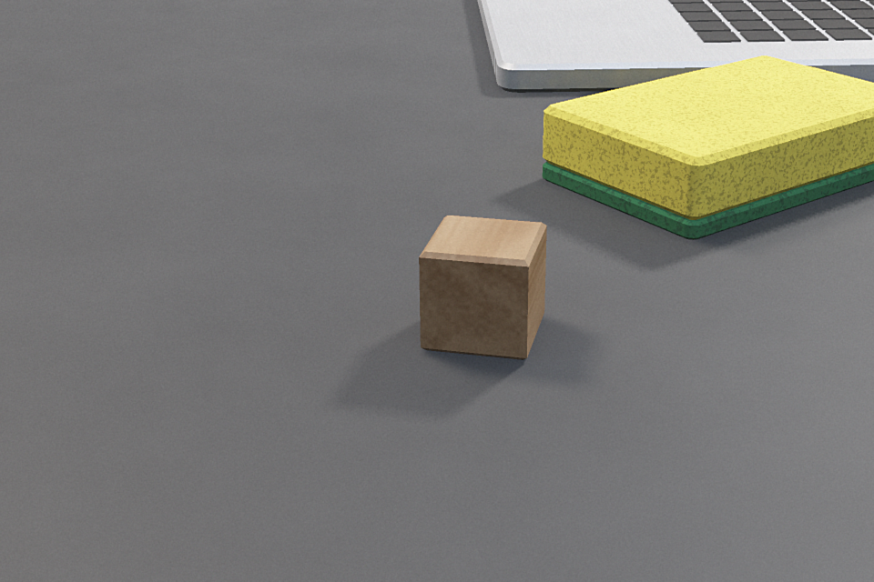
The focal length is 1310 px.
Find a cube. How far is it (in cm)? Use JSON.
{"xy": [482, 286], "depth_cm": 32.0}
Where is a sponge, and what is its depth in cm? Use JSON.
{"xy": [715, 144], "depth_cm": 39.8}
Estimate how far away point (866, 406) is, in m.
0.305
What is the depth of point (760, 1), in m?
0.636
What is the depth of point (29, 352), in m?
0.334
